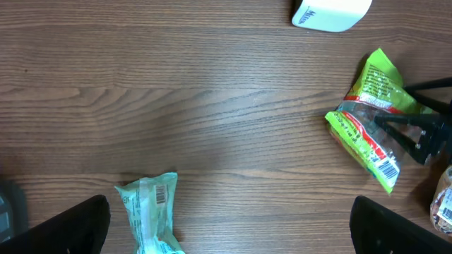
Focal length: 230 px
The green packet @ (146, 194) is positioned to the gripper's left.
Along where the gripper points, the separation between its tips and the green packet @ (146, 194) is 16.6 centimeters.
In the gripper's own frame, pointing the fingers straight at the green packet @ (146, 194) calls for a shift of 10.8 centimeters left and 14.4 centimeters down.
